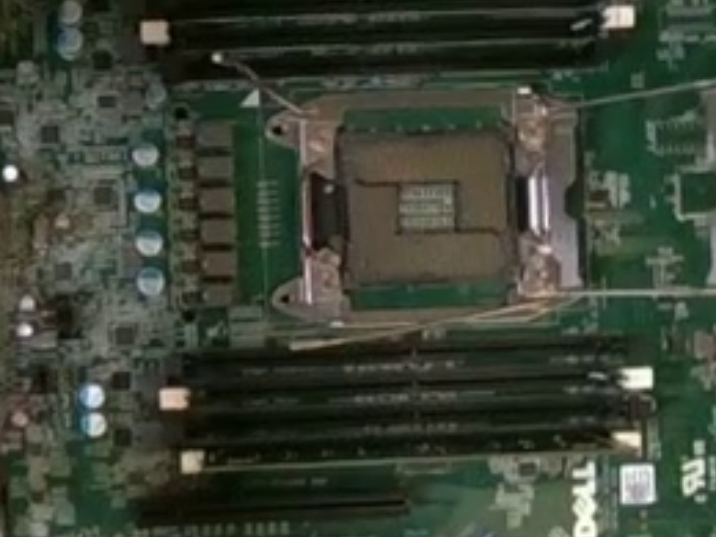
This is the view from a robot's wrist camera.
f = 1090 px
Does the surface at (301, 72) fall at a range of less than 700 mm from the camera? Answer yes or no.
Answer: yes
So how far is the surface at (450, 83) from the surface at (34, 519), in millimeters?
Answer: roughly 198 mm
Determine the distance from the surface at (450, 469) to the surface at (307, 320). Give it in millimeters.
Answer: roughly 69 mm
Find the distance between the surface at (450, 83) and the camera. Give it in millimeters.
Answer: roughly 369 mm
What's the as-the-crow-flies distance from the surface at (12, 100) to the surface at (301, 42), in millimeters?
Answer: roughly 96 mm
